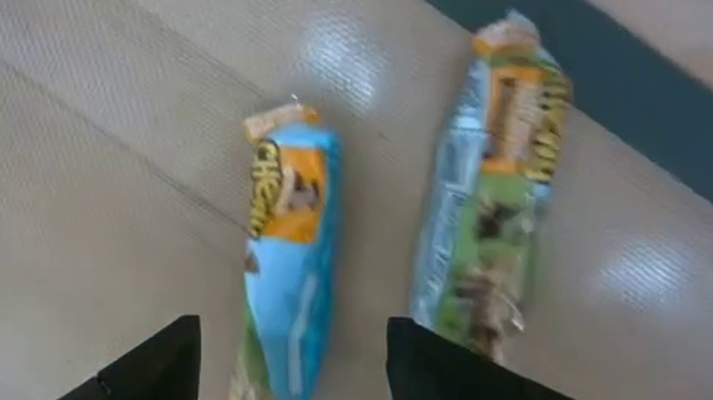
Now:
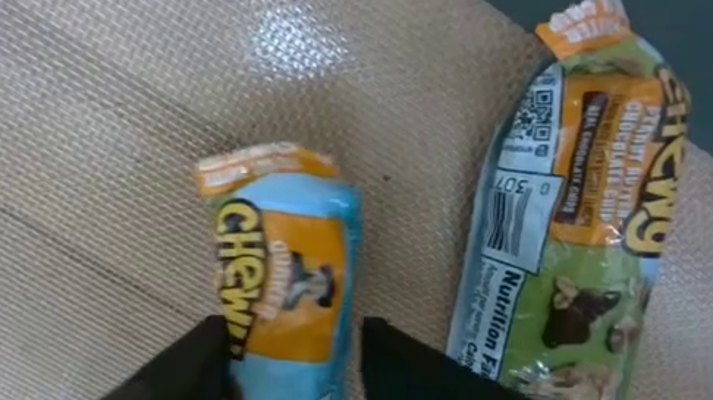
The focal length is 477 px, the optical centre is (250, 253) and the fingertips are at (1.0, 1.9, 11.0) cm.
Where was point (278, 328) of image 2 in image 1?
[282, 221]
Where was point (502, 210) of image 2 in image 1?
[452, 154]
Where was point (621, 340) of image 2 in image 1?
[523, 238]
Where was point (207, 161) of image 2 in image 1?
[251, 118]
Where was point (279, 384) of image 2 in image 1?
[280, 256]
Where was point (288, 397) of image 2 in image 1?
[284, 266]
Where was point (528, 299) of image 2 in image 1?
[466, 212]
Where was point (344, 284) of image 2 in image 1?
[325, 194]
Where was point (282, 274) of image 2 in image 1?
[288, 188]
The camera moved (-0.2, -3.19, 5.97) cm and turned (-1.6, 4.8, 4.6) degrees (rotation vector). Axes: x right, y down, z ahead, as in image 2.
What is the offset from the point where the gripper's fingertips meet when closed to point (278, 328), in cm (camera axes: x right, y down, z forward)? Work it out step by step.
Match in image 1: (282, 221)
Lens distortion: small
Without the rotation = (282, 221) rotated by (1.6, -4.8, -4.6) degrees = (239, 207)
Shift in y = 207 - 328 = -121 px
Pixels from centre = 207 - 253 = -46 px
Depth = (focal length * move down - pixels from centre * move ahead) / shift = (477 * (-3.19) - (-46) * 5.97) / (-121) = (-1521.63 - (-274.62)) / (-121) = -1247.01 / (-121) = 10.3 cm
Right of the camera = (x - centre x) * depth / focal length = (278 - 250) * 10.3 / 477 = 0.6 cm
Down from the camera = (y - centre y) * depth / focal length = (328 - 253) * 10.3 / 477 = 1.6 cm
Offset = (right, down, depth) - fingertips = (0.6, 1.6, 10.3) - (1.0, 1.9, 11.0) = (-0.4, -0.3, -0.7) cm
Would closing now pinch that exact spot? yes
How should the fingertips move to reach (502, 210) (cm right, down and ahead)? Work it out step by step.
Match in image 1: (452, 154)
Lens distortion: small
Without the rotation = (452, 154) rotated by (1.6, -4.8, -4.6) degrees = (399, 129)
Shift in x = 399 - 502 = -103 px
Pixels from centre = 399 - 250 = 149 px
Depth = (focal length * move right - pixels from centre * move ahead) / shift = (477 * (-0.2) - 149 * 5.97) / (-103) = (-95.4 - 889.53) / (-103) = -984.93 / (-103) = 9.6 cm
Right of the camera = (x - centre x) * depth / focal length = (502 - 250) * 9.6 / 477 = 5.1 cm
Down from the camera = (y - centre y) * depth / focal length = (210 - 253) * 9.6 / 477 = -0.9 cm
Offset = (right, down, depth) - fingertips = (5.1, -0.9, 9.6) - (1.0, 1.9, 11.0) = (4.1, -2.8, -1.4) cm
Would closing now pinch that exact spot? no
